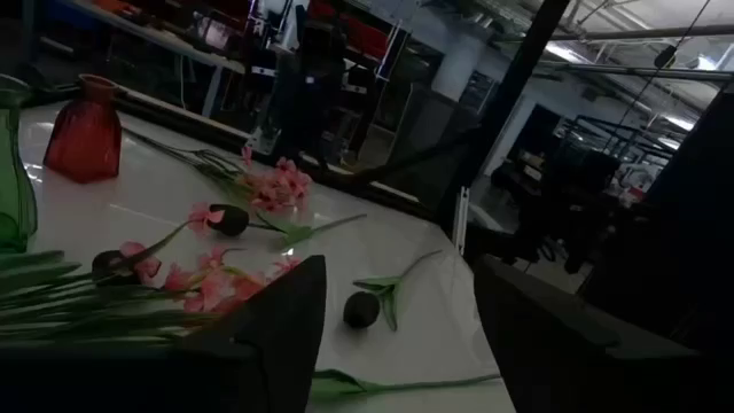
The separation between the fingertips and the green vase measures 13.8 in.
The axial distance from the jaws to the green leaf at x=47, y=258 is 6.5 in.
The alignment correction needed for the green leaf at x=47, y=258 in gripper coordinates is 10.5 in left and 3.2 in down.
